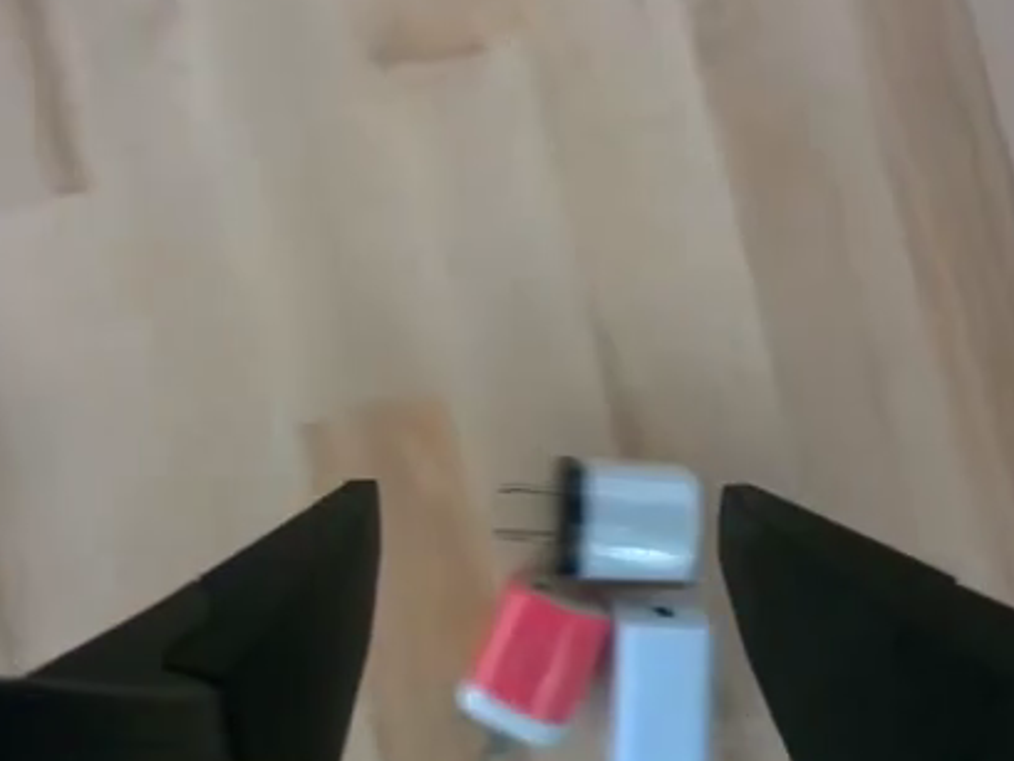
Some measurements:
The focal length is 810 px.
**How much jaw opening does the white plug adapter require, in m? Answer in a sentence.**
Edge to edge, the white plug adapter spans 0.042 m.

**i need the depth for the white block
Measure in m. Answer in a sentence.**
As far as I can tell, the white block is 0.215 m from the camera.

**What distance separates the red-and-white roll from the camera, in m? Answer in a sentence.**
From the viewpoint of this photo, the red-and-white roll is 0.224 m away.

